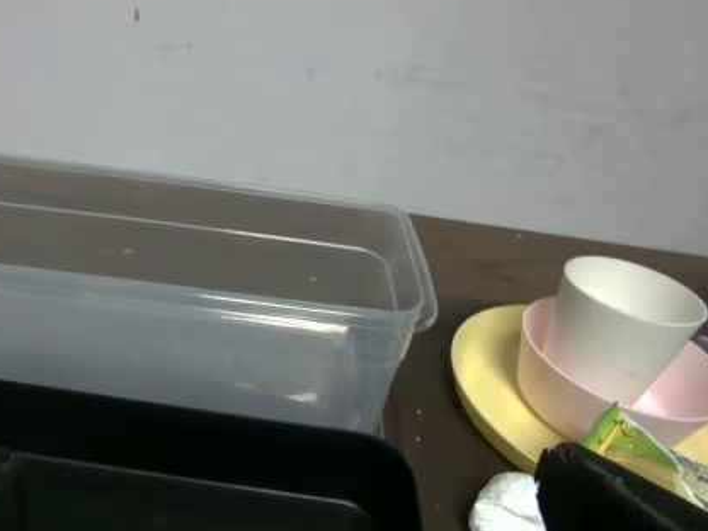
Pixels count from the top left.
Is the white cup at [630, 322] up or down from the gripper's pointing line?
down
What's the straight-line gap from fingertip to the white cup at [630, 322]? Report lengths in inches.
10.9 in
